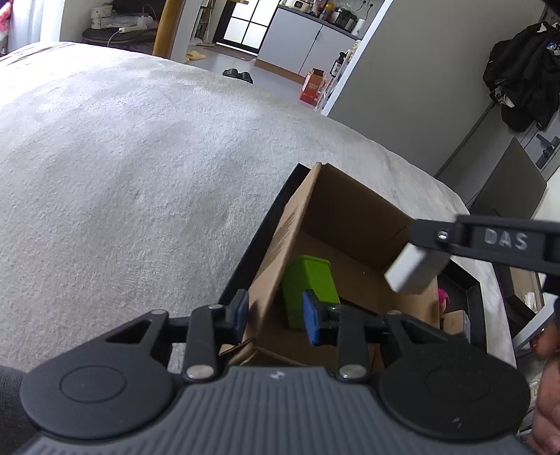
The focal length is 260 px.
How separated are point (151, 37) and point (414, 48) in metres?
1.487

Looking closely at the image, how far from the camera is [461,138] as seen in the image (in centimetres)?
136.1

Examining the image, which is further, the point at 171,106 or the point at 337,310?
the point at 171,106

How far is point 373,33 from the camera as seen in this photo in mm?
1079

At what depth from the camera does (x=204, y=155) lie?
356 millimetres

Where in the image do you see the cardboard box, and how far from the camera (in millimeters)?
[350,224], 288 millimeters

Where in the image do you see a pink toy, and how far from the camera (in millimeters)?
[443, 300], 306 millimeters

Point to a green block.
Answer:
(310,285)

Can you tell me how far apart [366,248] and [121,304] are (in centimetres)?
27.3

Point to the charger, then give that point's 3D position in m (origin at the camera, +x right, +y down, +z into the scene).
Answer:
[415,270], at (0.080, 0.021, 0.133)

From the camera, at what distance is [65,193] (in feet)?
0.752

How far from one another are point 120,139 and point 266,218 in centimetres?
25.7

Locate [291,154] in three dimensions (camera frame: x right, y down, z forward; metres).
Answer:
(0.028, -0.146, 0.466)

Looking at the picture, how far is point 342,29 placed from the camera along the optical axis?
2.013 meters

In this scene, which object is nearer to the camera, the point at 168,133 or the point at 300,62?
the point at 168,133

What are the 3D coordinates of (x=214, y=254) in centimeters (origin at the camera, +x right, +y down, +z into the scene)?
(-6.4, 2.2, 26.0)

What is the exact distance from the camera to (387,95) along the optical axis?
1332 millimetres

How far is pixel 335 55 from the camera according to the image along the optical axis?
2.108 meters

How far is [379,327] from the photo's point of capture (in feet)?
0.289

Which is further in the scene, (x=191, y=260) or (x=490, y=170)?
(x=490, y=170)

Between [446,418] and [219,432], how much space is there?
48 mm
